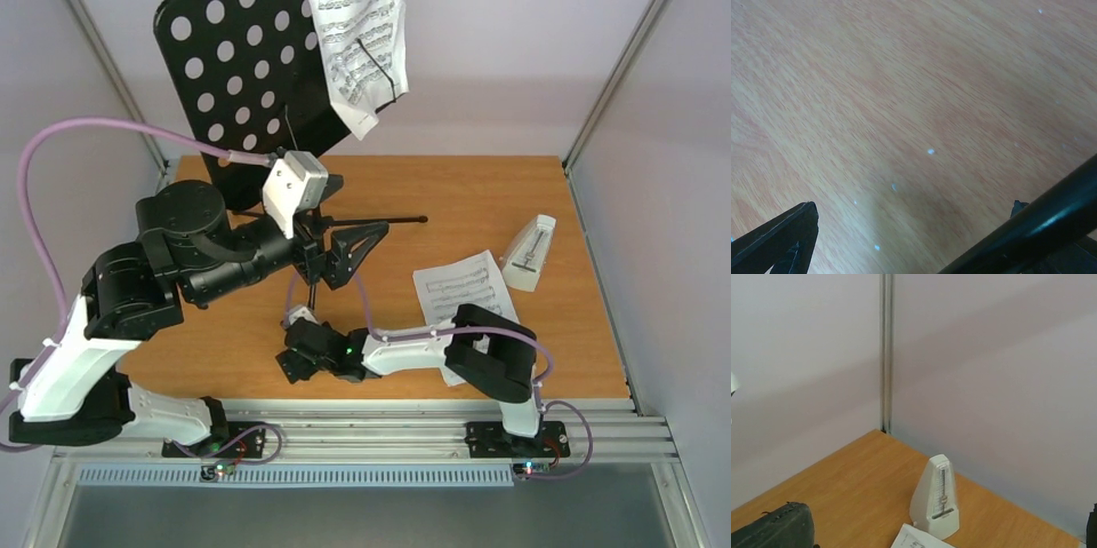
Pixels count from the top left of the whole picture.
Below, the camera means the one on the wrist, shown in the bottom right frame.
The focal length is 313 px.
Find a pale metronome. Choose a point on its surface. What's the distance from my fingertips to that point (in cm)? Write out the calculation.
Where the fingertips would meet: pixel (949, 520), depth ≈ 9.5 cm
Pale metronome: pixel (936, 497), depth ≈ 68.1 cm
Forward = object depth - fingertip depth = 68.1 - 9.5 = 58.6 cm
Right of the fingertips ≈ -2.4 cm
Down from the fingertips ≈ 15.7 cm
Distance = √(forward² + right² + down²) = √(58.6² + (-2.4)² + 15.7²) = 60.7 cm
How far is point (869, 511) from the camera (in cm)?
77.0
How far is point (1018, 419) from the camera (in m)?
0.799
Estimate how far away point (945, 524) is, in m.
0.709
